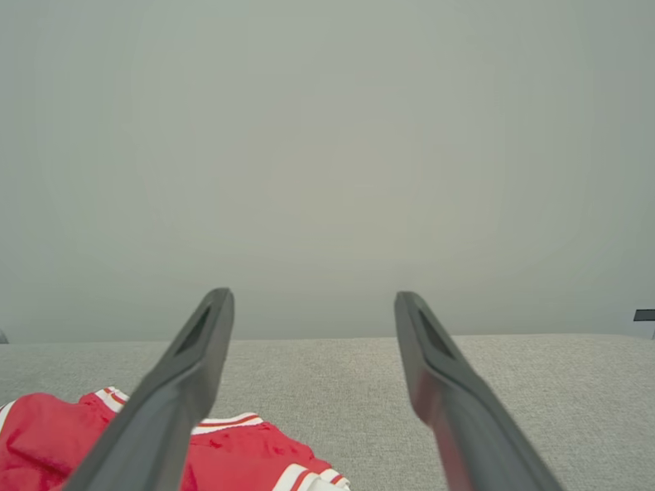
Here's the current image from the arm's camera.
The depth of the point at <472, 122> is 0.532 meters.
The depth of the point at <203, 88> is 0.548 meters.
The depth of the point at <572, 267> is 0.590 meters.
